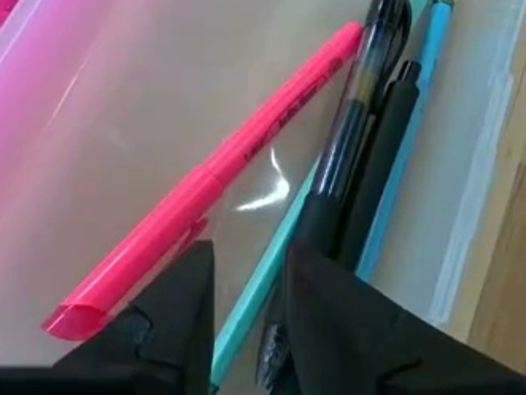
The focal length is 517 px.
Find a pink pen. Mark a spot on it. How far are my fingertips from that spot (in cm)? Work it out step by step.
Where the fingertips would meet: pixel (256, 269), depth: about 11.0 cm
Pink pen: pixel (222, 176), depth: about 15.7 cm
Ahead = object depth - fingertip depth = 15.7 - 11.0 = 4.7 cm
Right of the fingertips: about -0.6 cm
Down from the fingertips: about -2.0 cm
Total distance = sqrt(ahead^2 + right^2 + down^2) = sqrt(4.7^2 + (-0.6)^2 + (-2.0)^2) = 5.1 cm
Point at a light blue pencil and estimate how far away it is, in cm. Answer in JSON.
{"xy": [418, 96], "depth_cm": 16.7}
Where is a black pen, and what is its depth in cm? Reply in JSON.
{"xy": [355, 96], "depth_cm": 16.5}
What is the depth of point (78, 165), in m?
0.165
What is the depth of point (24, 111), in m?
0.166
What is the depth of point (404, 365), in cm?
5.9
